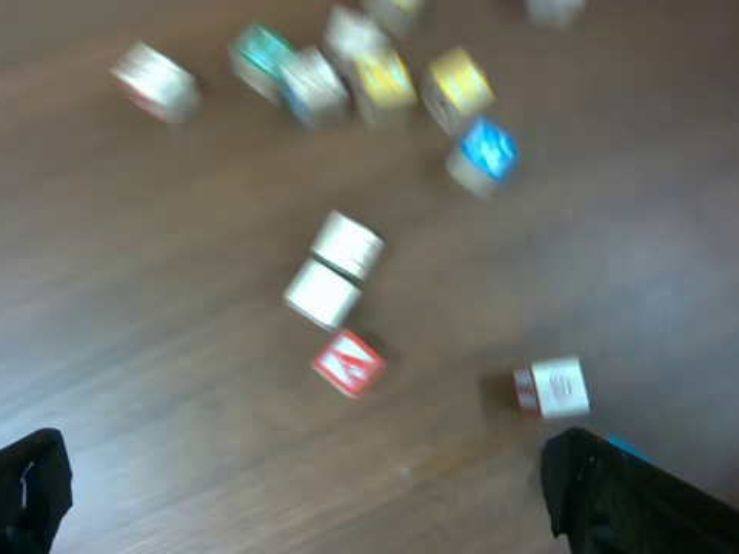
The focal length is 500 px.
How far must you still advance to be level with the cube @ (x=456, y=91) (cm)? Estimated 28.5 centimeters.
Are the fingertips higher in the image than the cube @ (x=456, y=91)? No.
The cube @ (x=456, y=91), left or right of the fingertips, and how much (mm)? Approximately 95 millimeters right.
